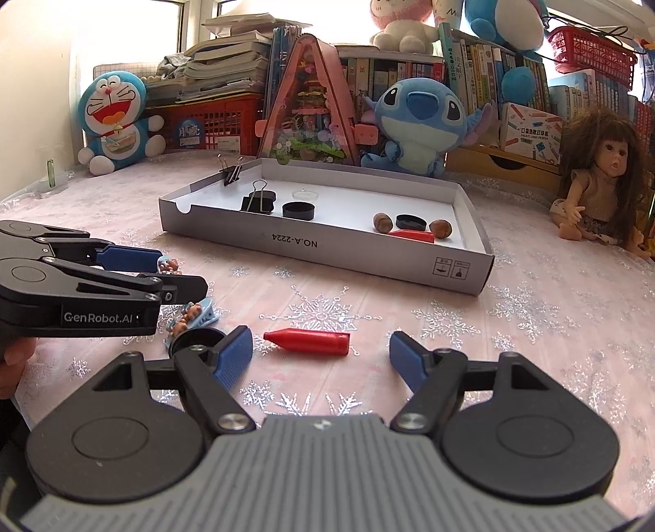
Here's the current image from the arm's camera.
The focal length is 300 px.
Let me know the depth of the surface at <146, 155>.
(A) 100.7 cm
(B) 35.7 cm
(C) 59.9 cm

C

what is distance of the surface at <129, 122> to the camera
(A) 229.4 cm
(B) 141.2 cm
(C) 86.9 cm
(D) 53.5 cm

D

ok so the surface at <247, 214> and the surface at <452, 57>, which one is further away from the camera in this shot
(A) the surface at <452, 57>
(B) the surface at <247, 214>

A

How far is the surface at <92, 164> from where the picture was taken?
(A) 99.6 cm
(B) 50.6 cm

B

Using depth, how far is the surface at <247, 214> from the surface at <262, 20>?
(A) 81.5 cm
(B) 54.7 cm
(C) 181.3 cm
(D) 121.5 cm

B

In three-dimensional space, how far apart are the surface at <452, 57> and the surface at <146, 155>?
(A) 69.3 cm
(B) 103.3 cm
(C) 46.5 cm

A

